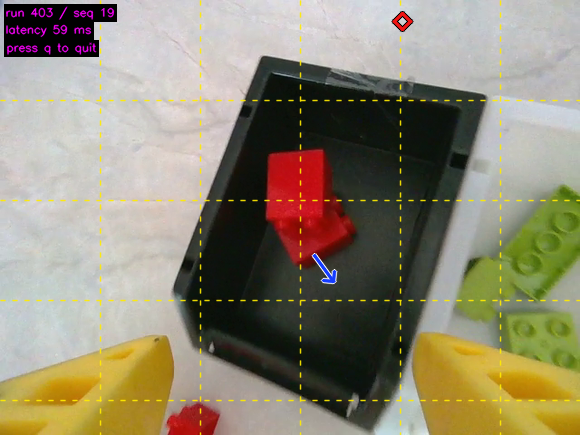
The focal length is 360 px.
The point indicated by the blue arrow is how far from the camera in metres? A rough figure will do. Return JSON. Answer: {"answer_m": 0.24}
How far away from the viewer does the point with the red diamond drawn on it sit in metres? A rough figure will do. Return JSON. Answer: {"answer_m": 0.27}
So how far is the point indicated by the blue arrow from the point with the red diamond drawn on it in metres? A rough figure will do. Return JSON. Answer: {"answer_m": 0.20}
